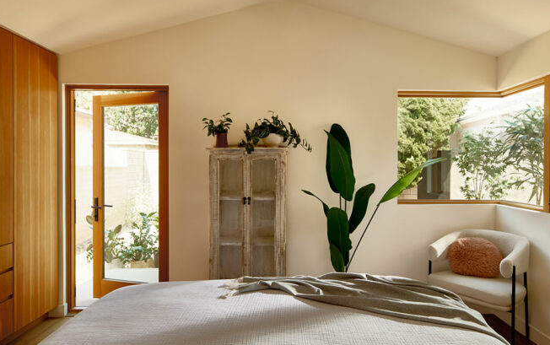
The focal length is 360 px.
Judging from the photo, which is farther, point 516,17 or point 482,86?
point 482,86

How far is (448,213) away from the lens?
338 centimetres

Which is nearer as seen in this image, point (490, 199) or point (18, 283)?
point (18, 283)

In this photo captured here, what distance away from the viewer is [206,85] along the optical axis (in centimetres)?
336

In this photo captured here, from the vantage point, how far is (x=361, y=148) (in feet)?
11.1

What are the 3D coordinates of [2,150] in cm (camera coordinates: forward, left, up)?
(266, 193, 16)

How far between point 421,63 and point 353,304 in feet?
8.08

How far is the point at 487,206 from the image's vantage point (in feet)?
11.0

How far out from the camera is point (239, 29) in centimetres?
335

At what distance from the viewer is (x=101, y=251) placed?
358 cm

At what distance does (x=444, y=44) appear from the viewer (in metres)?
3.31

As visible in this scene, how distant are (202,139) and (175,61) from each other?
762 mm

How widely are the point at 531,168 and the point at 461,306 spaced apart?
1.79 meters

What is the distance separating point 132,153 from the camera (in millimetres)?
3527

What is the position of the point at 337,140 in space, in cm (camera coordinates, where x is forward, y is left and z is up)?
(321, -56, 29)

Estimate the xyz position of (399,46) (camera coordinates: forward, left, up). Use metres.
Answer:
(3.33, -1.16, 1.17)

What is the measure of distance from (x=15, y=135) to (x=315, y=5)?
2680 millimetres

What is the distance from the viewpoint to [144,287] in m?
2.10

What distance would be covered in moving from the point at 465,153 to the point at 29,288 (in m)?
3.94

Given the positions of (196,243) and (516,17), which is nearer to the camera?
(516,17)

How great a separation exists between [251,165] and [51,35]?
6.26 ft
